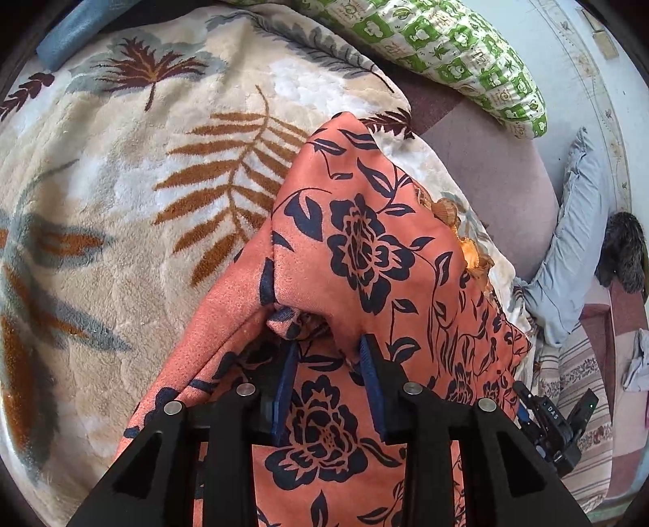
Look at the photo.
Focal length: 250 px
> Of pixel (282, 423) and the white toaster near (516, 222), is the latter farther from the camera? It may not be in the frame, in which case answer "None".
None
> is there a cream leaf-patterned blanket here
Yep
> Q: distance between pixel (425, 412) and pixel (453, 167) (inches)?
Roughly 15.5in.
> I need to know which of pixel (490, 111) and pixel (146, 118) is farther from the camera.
Pixel (490, 111) is farther.
